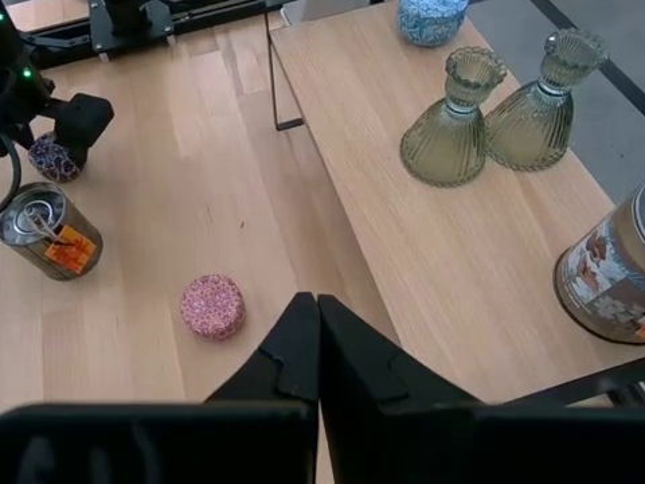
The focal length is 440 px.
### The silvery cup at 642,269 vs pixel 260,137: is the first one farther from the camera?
nope

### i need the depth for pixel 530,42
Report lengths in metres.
I'd say 1.892 m.

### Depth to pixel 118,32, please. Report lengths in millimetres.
It's about 628 mm away.

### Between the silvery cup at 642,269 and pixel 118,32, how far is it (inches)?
Looks like 27.4 in.

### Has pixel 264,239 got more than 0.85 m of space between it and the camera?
nope

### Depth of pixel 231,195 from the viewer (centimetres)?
I'd estimate 52.7 cm.

